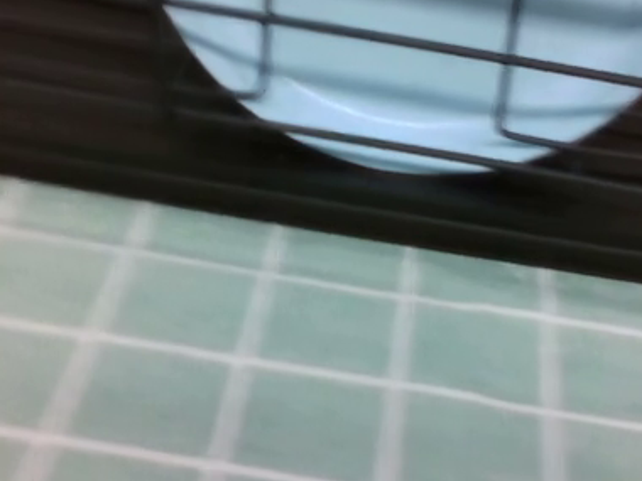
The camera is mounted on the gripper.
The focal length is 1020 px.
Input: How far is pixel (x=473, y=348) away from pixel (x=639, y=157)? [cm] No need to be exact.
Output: About 11 centimetres.
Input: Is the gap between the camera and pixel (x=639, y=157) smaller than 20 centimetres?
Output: No.
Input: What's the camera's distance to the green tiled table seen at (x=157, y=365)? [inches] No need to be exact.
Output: About 13 inches.
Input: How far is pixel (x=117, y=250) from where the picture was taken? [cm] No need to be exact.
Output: About 37 centimetres.
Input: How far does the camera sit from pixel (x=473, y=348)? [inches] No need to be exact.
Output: About 14 inches.
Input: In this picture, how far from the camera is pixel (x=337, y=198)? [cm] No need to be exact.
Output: About 38 centimetres.
